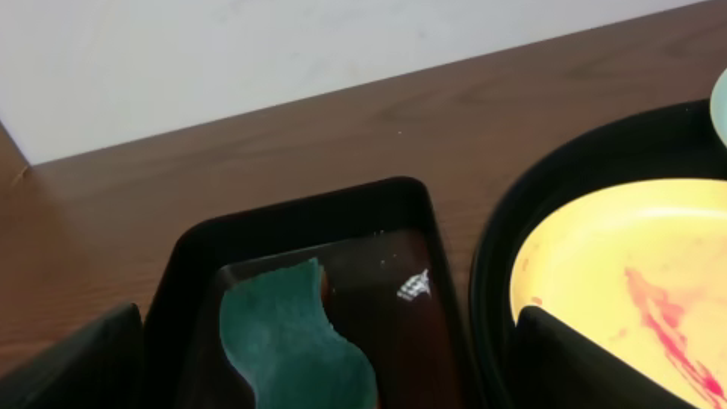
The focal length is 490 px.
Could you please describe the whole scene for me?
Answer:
A brown wooden surface with a pale area behind it holds two black containers, one with squared sides and rounded corners and one with a curved rim. The first contains a green, cloth-like item, and the other holds a yellow plate with pinkish-red stains. Dark, blurry gripper fingers show at the lower edges.
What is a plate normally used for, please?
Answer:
Serving or holding food.
How much does the wrist need to advance for the fingertips to be even with the yellow plate at pixel x=665, y=285 in inches?
Answer:
5.3
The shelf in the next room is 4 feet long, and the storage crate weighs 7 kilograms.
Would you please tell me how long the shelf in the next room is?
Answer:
4 feet long.
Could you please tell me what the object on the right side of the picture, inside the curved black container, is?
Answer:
It is a yellow plate with pinkish-red marks.
